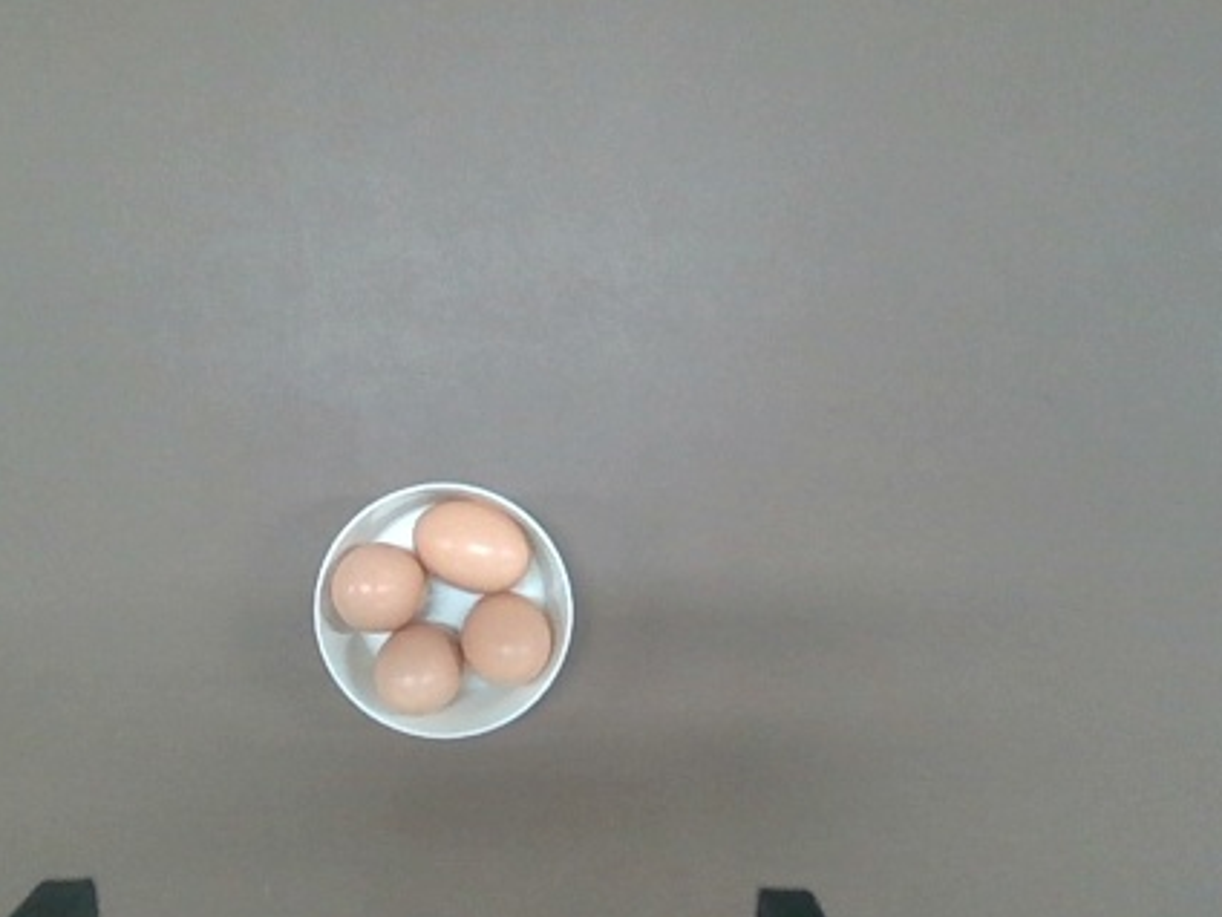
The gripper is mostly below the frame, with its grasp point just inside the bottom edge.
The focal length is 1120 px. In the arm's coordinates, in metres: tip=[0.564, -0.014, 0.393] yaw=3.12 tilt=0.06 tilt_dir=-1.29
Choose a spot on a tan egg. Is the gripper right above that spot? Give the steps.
Tan egg: at (508, 641)
Spot straight below the gripper: (496, 592)
Offset right in the image ≈ 0.005 m
Offset up in the image ≈ -0.021 m
Image right, in the arm's axes = (cos(yaw), sin(yaw)) = (cos(3.12), sin(3.12)) = (-1.000, 0.022)
Image up, in the arm's axes = (-sin(yaw), cos(yaw)) = (-0.022, -1.000)
Move = offset right × image right + offset up × image up = 0.005 × (-1.000, 0.022) + (-0.021) × (-0.022, -1.000) = (-0.005, 0.021) m
New position = tip + move = (0.564, -0.014) + (-0.005, 0.021) = (0.559, 0.007) m
Length of the move = √((-0.005)² + 0.021²) = 0.022 m
Lined up (within 0.02 m)? 0.022 ≥ 0.02, so no
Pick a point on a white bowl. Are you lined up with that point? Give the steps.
White bowl: at (482, 707)
Spot straight below the gripper: (496, 592)
Offset right in the image ≈ -0.008 m
Offset up in the image ≈ -0.054 m
Image right, in the arm's axes = (cos(yaw), sin(yaw)) = (cos(3.12), sin(3.12)) = (-1.000, 0.022)
Image up, in the arm's axes = (-sin(yaw), cos(yaw)) = (-0.022, -1.000)
Move = offset right × image right + offset up × image up = -0.008 × (-1.000, 0.022) + (-0.054) × (-0.022, -1.000) = (0.009, 0.054) m
New position = tip + move = (0.564, -0.014) + (0.009, 0.054) = (0.573, 0.040) m
Length of the move = √(0.009² + 0.054²) = 0.055 m
Lined up (within 0.02 m)? 0.055 ≥ 0.02, so no
